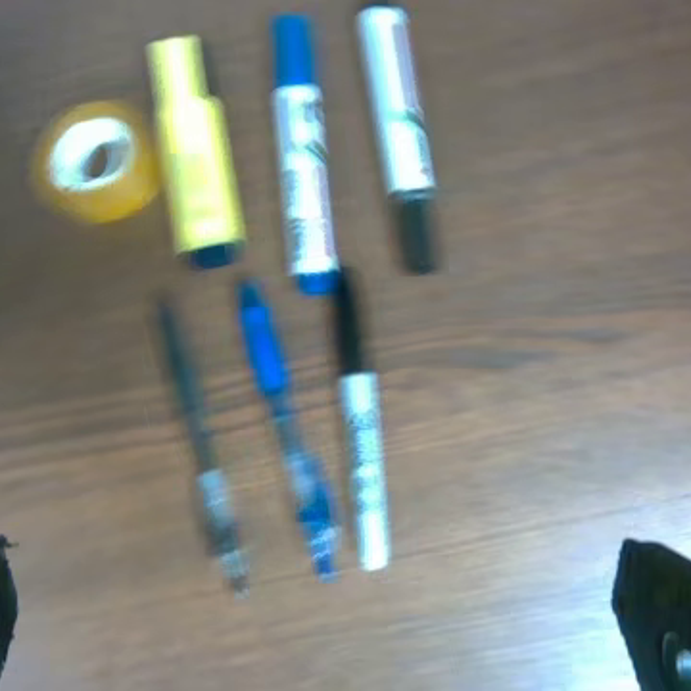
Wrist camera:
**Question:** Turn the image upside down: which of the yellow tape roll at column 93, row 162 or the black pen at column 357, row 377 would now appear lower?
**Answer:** The yellow tape roll.

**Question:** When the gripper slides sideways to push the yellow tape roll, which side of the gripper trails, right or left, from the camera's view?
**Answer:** Right.

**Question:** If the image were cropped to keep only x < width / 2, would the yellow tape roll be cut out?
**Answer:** No.

